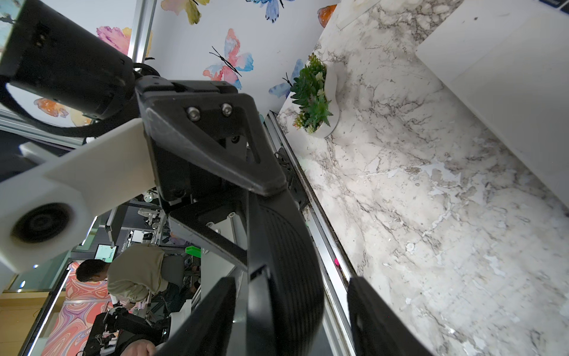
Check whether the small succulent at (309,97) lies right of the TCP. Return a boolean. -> true
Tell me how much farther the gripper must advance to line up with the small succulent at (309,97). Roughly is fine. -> 0.37 m
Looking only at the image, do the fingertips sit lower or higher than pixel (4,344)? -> higher
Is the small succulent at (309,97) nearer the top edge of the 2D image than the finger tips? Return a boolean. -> true
